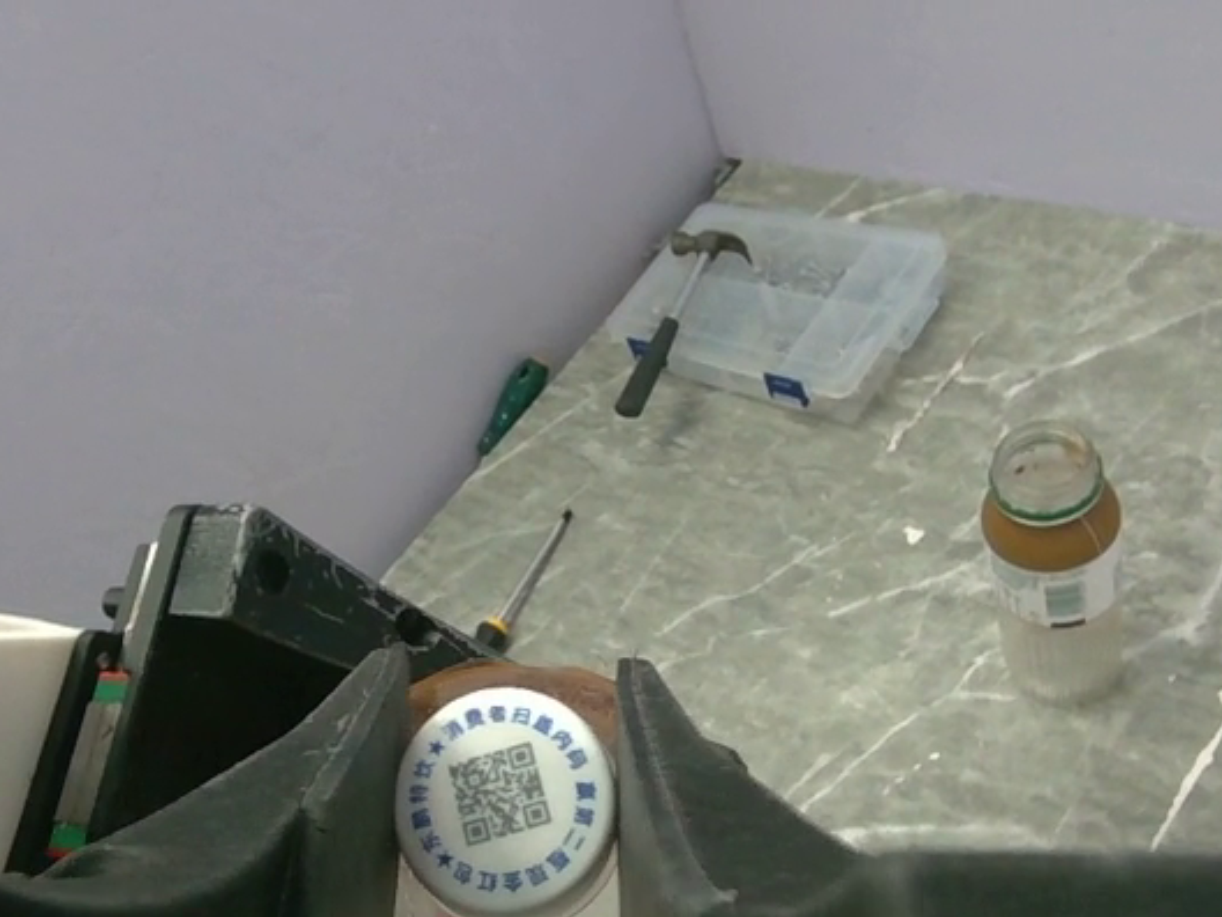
Of the bottle located at (x=1049, y=515) and the white cap located at (x=503, y=774), which is a longer way from the camera?
the bottle
Determine the physical width of the bottle located at (x=1049, y=515). [centimeters]
4.9cm
